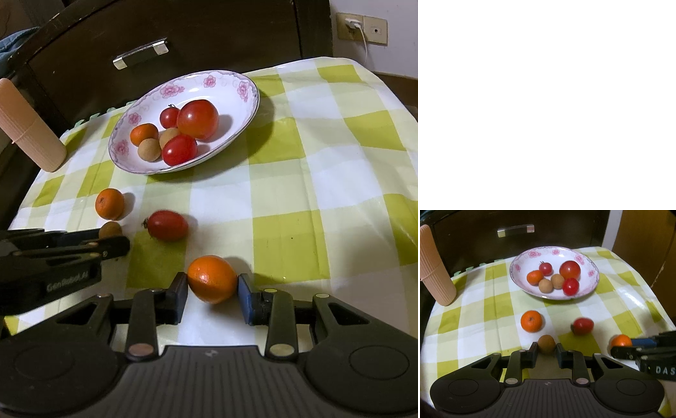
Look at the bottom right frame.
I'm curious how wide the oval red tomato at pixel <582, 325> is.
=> 3.6 cm
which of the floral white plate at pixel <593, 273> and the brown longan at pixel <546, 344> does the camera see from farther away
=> the floral white plate
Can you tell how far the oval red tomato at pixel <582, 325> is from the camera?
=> 17.1 cm
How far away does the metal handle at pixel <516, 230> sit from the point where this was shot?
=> 22.6 cm
